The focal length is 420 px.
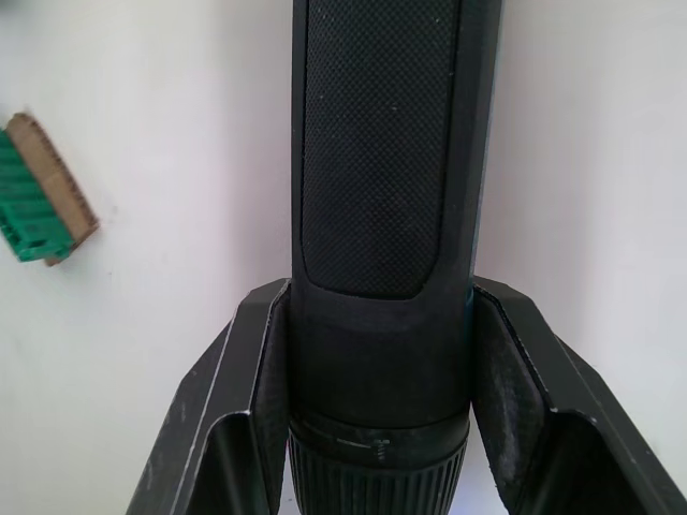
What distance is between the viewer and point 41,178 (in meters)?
0.14

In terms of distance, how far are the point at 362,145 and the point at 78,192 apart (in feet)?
0.38

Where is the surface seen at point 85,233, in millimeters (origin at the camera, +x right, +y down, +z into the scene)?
(-86, -7, 138)

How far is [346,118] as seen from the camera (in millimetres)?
66

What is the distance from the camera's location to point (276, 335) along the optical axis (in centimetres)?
7.5

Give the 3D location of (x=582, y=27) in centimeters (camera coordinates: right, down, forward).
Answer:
(5.1, -4.9, 8.9)

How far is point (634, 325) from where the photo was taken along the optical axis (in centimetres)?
10.0

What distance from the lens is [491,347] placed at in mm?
74

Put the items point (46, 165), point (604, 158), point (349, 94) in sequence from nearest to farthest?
point (349, 94) → point (604, 158) → point (46, 165)

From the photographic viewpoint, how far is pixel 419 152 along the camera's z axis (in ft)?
0.21

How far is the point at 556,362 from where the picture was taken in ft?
0.21

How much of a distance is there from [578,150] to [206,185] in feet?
0.32

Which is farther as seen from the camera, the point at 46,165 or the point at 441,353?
the point at 46,165

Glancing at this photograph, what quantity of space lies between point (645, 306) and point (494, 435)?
55mm

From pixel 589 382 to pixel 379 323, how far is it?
32 mm

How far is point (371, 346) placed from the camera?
0.07 meters

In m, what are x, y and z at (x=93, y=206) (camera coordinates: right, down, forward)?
(-0.084, -0.016, 0.139)

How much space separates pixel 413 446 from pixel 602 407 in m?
0.03

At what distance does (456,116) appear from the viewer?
2.48 inches

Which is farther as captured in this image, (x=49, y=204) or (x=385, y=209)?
(x=49, y=204)

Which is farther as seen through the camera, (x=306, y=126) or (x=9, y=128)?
(x=9, y=128)

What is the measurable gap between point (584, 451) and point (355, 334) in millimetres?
37

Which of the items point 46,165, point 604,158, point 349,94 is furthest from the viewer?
point 46,165
